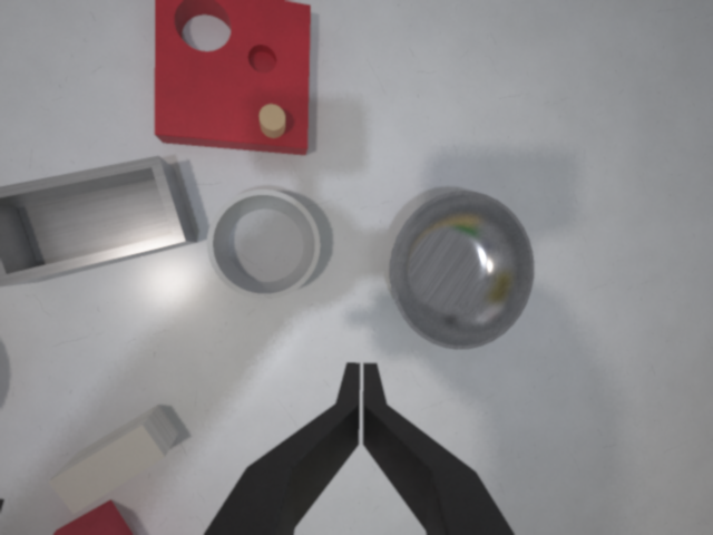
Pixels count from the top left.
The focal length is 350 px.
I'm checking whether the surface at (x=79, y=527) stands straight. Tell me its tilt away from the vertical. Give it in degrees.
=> 0
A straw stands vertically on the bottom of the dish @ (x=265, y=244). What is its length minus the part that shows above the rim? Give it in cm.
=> 3
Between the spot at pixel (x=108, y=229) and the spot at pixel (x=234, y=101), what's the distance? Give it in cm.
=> 12
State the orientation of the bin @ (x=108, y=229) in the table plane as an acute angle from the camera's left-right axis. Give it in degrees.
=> 15
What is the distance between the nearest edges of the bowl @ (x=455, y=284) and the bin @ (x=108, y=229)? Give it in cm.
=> 14
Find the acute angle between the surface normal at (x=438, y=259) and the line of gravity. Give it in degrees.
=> 0
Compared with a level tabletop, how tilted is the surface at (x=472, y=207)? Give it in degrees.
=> 58
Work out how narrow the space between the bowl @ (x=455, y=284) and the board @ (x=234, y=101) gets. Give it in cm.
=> 9
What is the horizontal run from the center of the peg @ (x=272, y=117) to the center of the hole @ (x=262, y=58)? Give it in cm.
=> 5
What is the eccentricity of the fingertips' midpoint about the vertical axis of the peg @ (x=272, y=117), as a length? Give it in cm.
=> 13
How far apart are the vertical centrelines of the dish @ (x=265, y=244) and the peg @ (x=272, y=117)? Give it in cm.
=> 8
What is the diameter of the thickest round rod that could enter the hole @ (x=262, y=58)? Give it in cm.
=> 2
